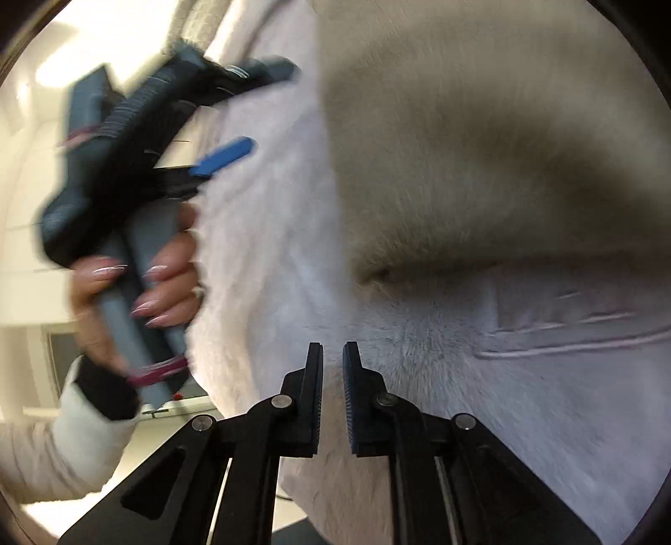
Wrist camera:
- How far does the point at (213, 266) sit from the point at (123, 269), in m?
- 0.42 meters.
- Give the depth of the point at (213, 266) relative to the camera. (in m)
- 0.52 meters.
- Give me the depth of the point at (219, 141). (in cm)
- 53 centimeters.
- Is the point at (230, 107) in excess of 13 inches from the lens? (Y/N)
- Y.
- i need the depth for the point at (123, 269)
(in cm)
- 12 centimeters.
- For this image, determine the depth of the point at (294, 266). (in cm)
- 23 centimeters.
